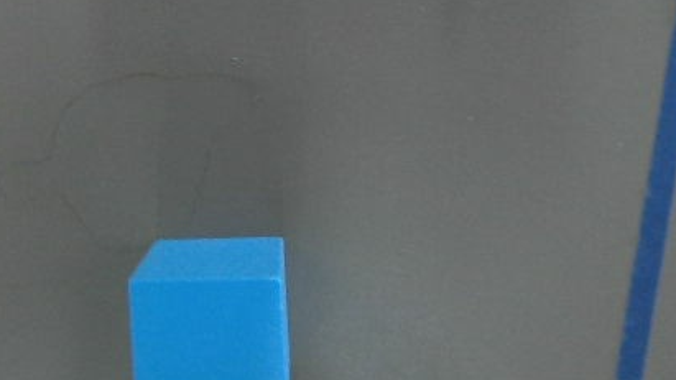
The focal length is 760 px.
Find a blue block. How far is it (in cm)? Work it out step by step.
Position in the image: (208, 296)
Edge pixels: (133, 334), (287, 330)
Size in pixels = √((287 − 133)² + (334 − 330)²) = 154 px
Physical size ≈ 5.0 cm
Depth = focal length × physical size ÷ size in pixels = 760 × 5.0 ÷ 154 = 24.7 cm
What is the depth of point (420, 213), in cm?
29.2
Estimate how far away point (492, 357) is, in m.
0.29
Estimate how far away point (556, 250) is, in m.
0.29
